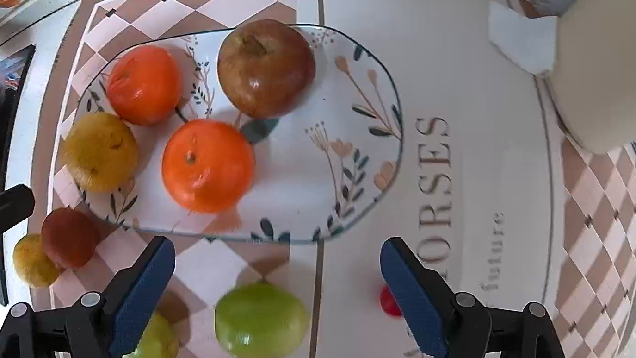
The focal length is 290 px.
The distance from the camera to the brown fruit at (264,61) is 162mm.
Side to side, the width of the orange at (207,167) is about 60mm.
The distance separating the yellow fruit at (99,147) and the brown fruit at (264,61) is roughly 127mm.
Of the green apple at (261,320) and the flower-patterned plate, the one in front from the camera's view is the green apple.
The Euclidean distance from the orange at (207,167) to the flower-patterned plate at (328,159) measures 86mm.
